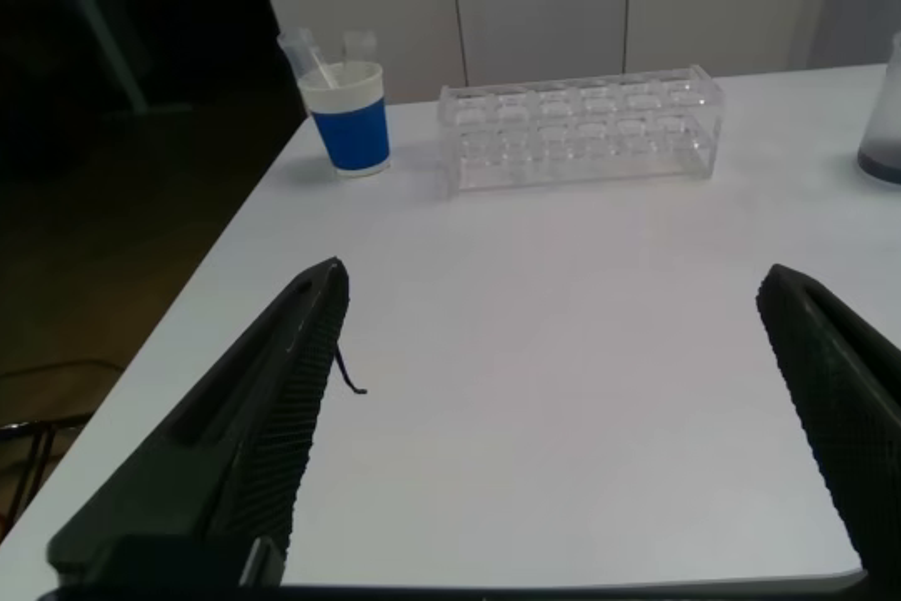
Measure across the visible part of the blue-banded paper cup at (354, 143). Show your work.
Actual size ≈ 8.5 cm
Edge pixels: (342, 86), (361, 174)
Size in pixels = √((361 - 342)² + (174 - 86)²) = 90 px
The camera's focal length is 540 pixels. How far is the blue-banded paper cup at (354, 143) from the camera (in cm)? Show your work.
Distance from the camera = focal length × actual size / size in pixels = 540 × 8.5 / 90 = 51.0 cm
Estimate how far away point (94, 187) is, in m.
2.44
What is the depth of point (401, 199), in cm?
49.6
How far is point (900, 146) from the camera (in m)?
0.43
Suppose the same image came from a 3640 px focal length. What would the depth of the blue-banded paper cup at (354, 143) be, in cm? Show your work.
Distance from the camera = focal length × actual size / size in pixels = 3640 × 8.5 / 90 = 343.8 cm
